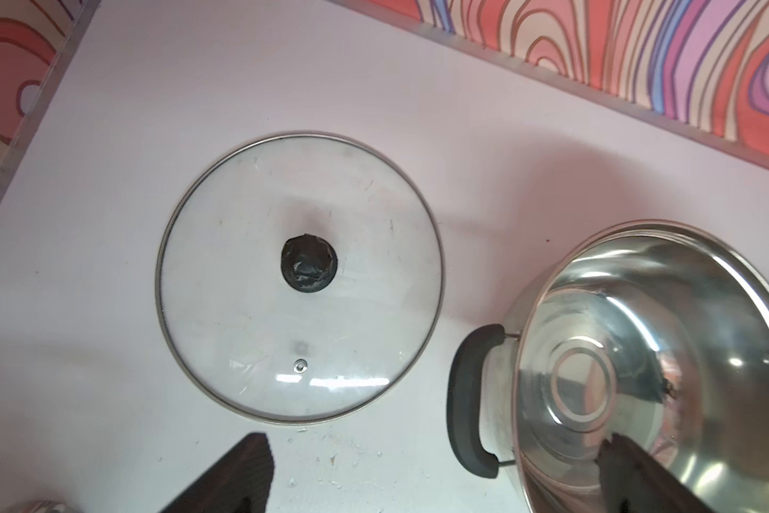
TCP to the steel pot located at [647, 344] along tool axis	0.24 m
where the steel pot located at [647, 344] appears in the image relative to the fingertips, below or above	above
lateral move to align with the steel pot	0.23 m right
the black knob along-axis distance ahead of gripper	0.19 m
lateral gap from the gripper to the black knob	0.10 m left
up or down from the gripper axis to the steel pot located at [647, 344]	down
